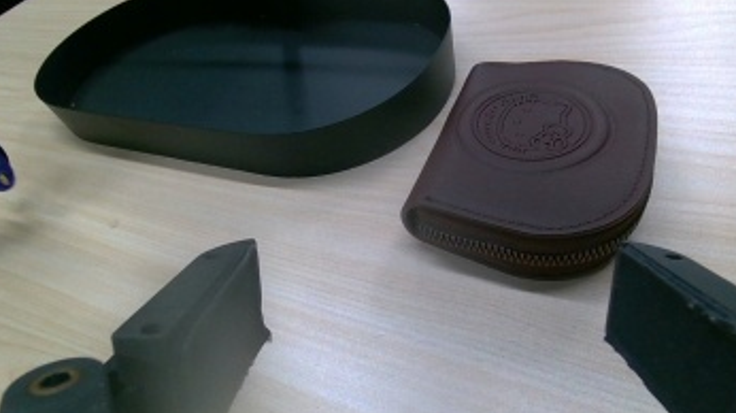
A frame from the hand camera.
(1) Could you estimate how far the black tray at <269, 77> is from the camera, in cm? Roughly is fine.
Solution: 30 centimetres from the camera.
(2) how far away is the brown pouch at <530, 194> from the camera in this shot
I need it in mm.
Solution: Roughly 168 millimetres from the viewpoint.
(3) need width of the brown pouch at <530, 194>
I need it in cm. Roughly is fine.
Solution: Just about 8 centimetres.
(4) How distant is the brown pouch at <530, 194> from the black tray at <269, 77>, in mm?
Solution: 207 millimetres
